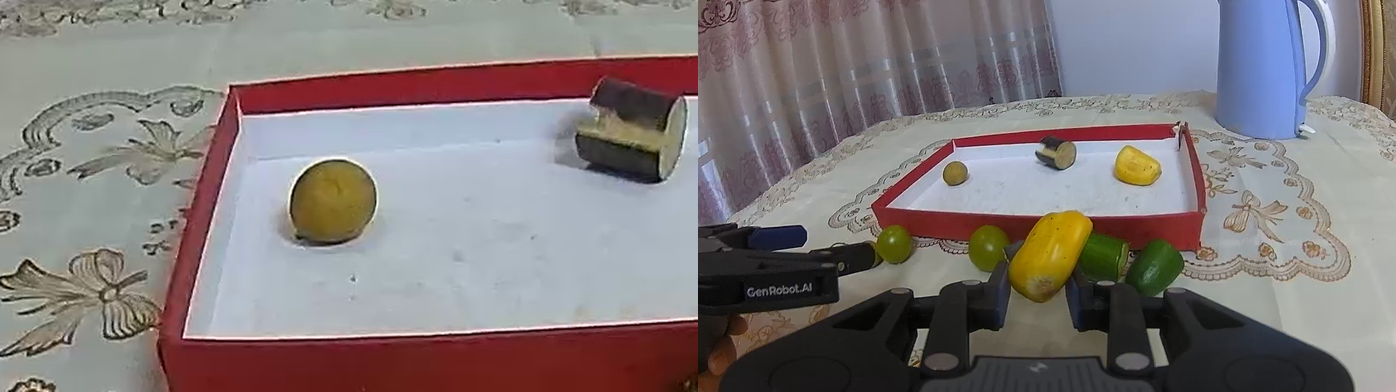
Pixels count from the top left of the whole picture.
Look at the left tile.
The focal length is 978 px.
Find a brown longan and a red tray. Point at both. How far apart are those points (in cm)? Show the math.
Brown longan: at (332, 199), depth ≈ 33.6 cm
Red tray: at (414, 379), depth ≈ 24.8 cm
Difference across the image ≈ 5.5 cm
Depth difference = 33.6 − 24.8 = 8.8 cm
Total distance = √(difference across the image² + depth difference²) = √(5.5² + 8.8²) = 10.4 cm
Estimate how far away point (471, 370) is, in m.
0.25
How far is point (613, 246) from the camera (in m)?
0.33
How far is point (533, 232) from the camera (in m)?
0.34
